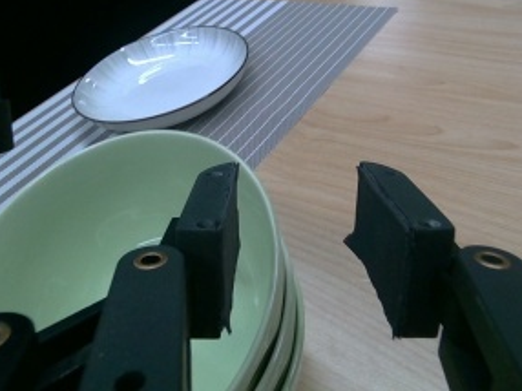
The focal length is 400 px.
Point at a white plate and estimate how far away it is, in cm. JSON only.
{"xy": [163, 79], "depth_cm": 43.5}
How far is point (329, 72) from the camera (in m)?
0.39
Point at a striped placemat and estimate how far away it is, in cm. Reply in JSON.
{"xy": [307, 37], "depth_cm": 44.9}
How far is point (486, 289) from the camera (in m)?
0.06
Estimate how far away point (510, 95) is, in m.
0.31
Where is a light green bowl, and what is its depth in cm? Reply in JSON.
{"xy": [95, 211], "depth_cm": 17.2}
